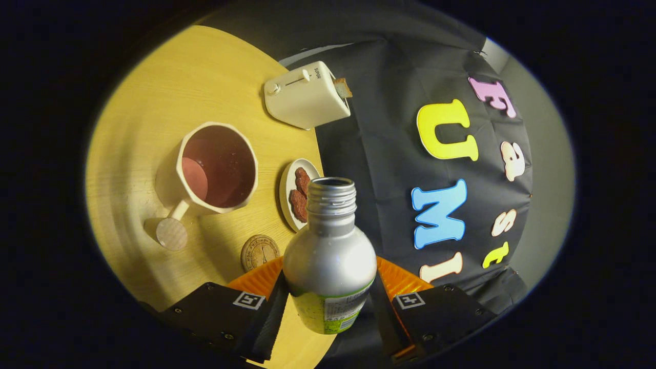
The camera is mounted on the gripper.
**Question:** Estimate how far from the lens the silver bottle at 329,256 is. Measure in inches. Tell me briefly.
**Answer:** The camera is separated from the silver bottle at 329,256 by 3.4 inches.

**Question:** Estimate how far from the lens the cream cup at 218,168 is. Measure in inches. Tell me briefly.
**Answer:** The camera is separated from the cream cup at 218,168 by 6.7 inches.

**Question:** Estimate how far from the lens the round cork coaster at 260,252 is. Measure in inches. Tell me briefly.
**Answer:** The camera is separated from the round cork coaster at 260,252 by 10.0 inches.

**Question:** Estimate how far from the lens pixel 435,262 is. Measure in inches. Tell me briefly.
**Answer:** The camera is separated from pixel 435,262 by 26.6 inches.

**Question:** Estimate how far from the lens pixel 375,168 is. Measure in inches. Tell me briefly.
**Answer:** The camera is separated from pixel 375,168 by 26.5 inches.

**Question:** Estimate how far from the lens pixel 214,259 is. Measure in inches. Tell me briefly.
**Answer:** The camera is separated from pixel 214,259 by 6.8 inches.

